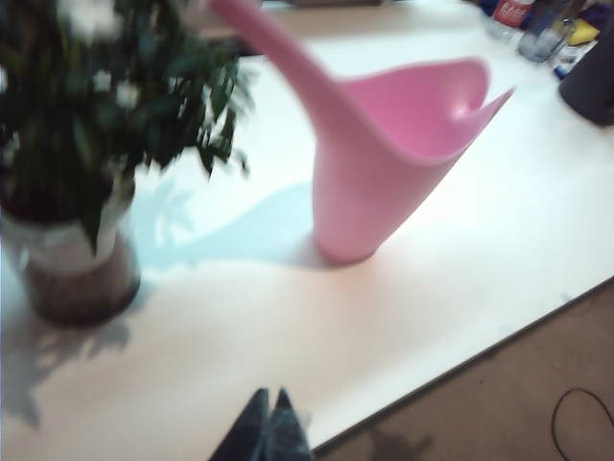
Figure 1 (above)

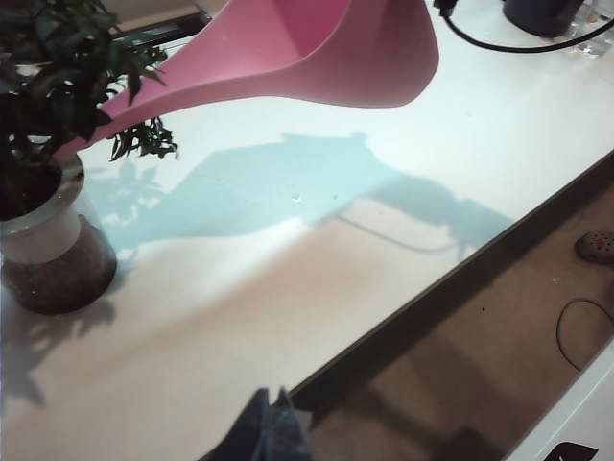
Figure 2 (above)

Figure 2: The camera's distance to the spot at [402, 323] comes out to 125.7 cm.
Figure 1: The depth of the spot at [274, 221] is 53.1 cm.
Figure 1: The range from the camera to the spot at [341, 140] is 34.4 cm.
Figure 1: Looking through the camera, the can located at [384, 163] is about 35.9 cm away.
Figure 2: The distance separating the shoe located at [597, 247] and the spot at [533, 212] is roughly 108.1 cm.
